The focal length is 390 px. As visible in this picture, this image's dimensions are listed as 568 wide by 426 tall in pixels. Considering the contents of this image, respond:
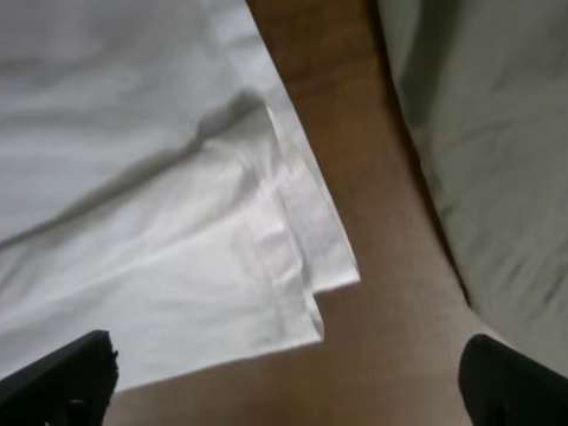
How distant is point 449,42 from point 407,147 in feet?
0.184

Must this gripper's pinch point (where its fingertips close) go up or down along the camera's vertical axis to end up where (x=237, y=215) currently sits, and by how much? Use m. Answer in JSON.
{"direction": "up", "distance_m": 0.033}

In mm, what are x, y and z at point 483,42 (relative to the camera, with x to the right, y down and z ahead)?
(86, -73, 162)

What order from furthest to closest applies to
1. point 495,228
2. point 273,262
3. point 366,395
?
point 366,395
point 273,262
point 495,228

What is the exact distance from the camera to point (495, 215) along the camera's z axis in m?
0.196

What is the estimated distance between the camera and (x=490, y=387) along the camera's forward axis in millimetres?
82

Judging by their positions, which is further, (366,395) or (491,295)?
(366,395)

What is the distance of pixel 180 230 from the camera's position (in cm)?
22.6

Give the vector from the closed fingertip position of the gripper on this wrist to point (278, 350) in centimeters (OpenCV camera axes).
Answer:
(-0.4, 5.4, 15.1)

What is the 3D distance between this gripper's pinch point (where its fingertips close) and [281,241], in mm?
130

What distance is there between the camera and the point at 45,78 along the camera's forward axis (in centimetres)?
20.5

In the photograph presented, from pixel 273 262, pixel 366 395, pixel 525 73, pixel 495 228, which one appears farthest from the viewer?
pixel 366 395

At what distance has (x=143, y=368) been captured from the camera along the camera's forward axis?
25.6 cm

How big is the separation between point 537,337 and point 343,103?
177 mm

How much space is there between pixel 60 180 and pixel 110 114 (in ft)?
0.166

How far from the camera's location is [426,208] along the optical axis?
213mm

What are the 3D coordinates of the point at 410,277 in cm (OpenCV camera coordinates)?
(7.4, 3.8, 22.5)

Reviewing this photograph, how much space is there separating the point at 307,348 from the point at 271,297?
4.2 centimetres

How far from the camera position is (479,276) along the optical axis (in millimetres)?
209

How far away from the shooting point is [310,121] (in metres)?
0.203

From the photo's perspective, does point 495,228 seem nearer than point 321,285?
Yes

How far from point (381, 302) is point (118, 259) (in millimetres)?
161

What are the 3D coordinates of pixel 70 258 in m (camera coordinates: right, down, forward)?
(-0.131, 0.028, 0.235)

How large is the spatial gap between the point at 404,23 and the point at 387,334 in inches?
6.87

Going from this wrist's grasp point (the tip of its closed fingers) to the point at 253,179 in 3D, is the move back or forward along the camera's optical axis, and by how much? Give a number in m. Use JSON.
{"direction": "forward", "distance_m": 0.119}

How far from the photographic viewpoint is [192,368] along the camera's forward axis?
254mm

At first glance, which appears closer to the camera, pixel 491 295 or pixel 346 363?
pixel 491 295
